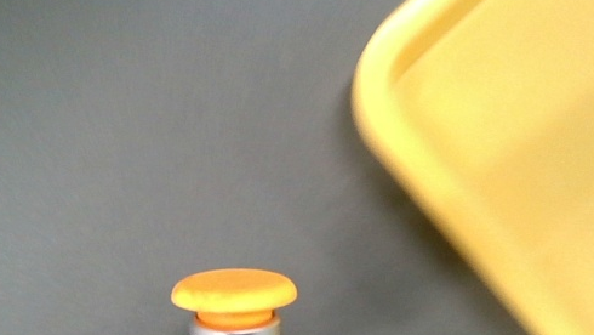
So how long's the yellow button near (232, 300)?
A: 0.02 m
B: 0.04 m

B

Which is nearer in depth, the yellow button near (232, 300) or the yellow tray near (498, 91)?
A: the yellow tray
B: the yellow button

B

I want to know how far the yellow tray near (498, 91) is from the yellow button near (232, 300).
A: 0.19 m
B: 0.11 m

A

